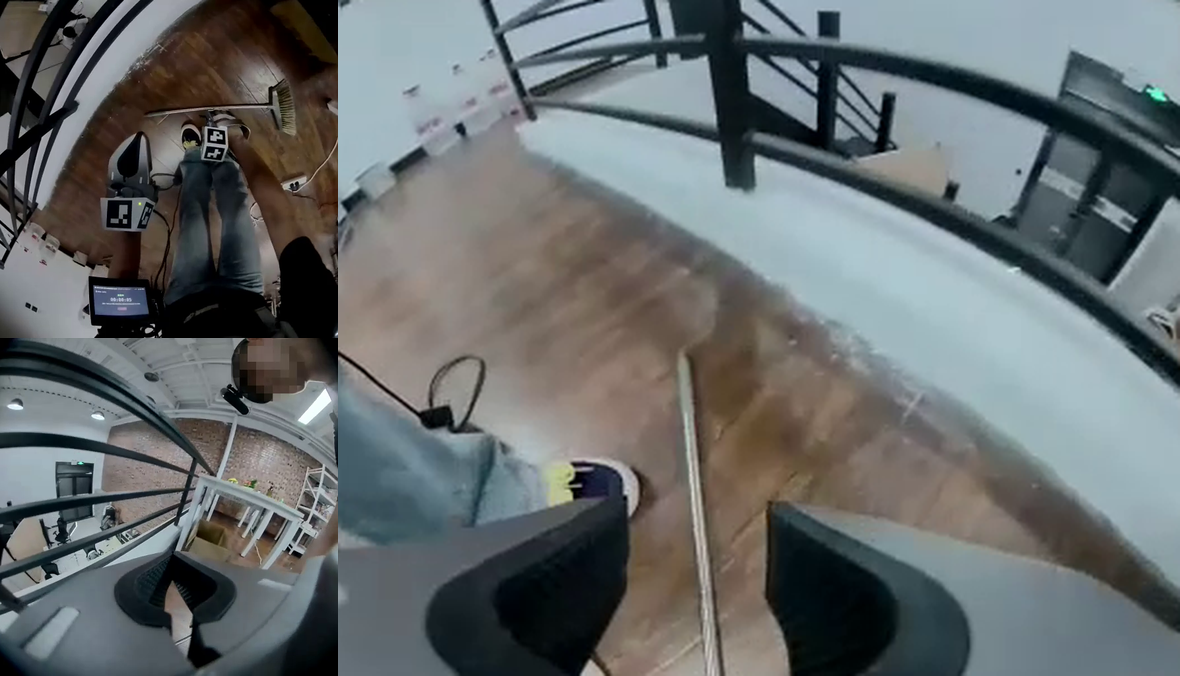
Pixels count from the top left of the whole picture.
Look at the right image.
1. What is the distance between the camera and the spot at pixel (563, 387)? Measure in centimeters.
50.0 cm.
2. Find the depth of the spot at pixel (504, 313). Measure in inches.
23.0 in.
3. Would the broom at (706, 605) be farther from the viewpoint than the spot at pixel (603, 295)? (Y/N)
N.
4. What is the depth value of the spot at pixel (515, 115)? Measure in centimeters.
131.3 cm.
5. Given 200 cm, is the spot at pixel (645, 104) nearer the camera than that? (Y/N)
Y.
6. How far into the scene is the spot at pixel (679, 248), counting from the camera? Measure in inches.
27.8 in.
